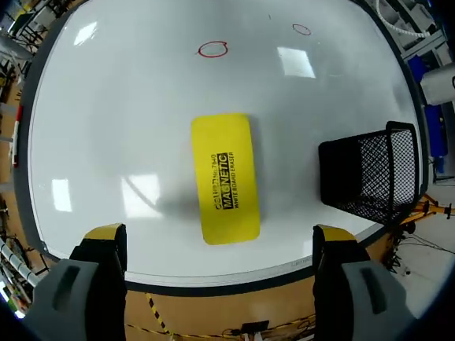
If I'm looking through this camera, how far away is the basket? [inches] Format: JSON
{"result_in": 4.7}
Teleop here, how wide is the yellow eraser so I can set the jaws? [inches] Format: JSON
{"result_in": 1.8}
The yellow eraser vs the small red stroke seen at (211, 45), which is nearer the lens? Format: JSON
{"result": "yellow eraser"}
